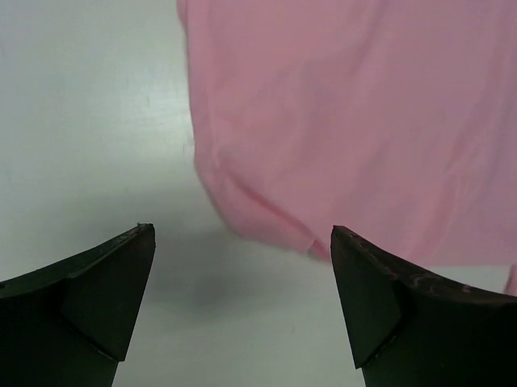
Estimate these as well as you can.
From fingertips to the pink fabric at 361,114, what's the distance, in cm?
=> approx. 16.4 centimetres
